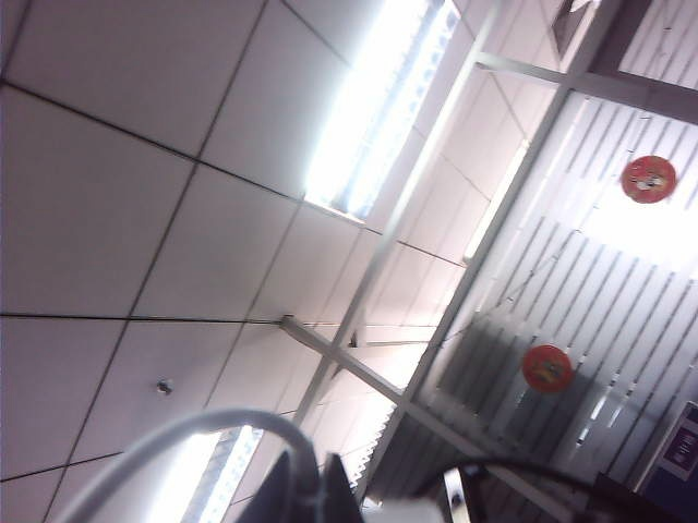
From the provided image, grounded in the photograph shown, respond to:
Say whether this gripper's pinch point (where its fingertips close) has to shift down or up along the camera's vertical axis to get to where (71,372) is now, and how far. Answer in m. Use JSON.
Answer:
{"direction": "down", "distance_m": 0.293}

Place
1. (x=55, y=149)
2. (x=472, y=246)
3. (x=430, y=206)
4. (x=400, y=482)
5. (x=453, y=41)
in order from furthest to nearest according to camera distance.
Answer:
(x=472, y=246) > (x=430, y=206) > (x=453, y=41) > (x=400, y=482) > (x=55, y=149)

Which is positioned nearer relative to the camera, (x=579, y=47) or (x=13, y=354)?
(x=13, y=354)

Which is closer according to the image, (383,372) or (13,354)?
(13,354)

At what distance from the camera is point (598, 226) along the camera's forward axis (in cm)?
172.9

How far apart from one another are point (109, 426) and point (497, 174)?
9.165 feet

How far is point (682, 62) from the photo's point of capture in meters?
1.66

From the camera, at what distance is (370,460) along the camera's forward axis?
202.5 centimetres

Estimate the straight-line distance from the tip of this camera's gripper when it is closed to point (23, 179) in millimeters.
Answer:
1362

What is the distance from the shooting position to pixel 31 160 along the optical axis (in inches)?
46.37

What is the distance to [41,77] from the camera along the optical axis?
1.12 m

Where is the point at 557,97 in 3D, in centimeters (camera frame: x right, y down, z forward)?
(72.6, -60.4, 181.6)

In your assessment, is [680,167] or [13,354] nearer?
[13,354]

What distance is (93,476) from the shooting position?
1749 millimetres

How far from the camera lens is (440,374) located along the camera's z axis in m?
1.95

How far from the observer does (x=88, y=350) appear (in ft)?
4.99

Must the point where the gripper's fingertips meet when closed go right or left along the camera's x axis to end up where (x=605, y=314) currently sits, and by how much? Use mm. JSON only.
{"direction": "right", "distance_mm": 843}

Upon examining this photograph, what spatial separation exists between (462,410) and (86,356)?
1.31 meters

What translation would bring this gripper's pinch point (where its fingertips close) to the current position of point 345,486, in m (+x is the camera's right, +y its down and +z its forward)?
(0.007, 0.000, -0.012)

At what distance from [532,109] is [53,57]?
3.09 m

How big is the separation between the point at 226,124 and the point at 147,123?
0.26 m

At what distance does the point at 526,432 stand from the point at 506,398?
0.420 ft

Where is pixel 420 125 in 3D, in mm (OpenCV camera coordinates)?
(306, -679, 2451)

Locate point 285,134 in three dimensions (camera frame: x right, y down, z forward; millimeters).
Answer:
(-263, -461, 1777)

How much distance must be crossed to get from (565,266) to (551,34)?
1876 mm

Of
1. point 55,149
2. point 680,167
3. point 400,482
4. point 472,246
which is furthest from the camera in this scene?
point 472,246

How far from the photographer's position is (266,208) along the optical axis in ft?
6.09
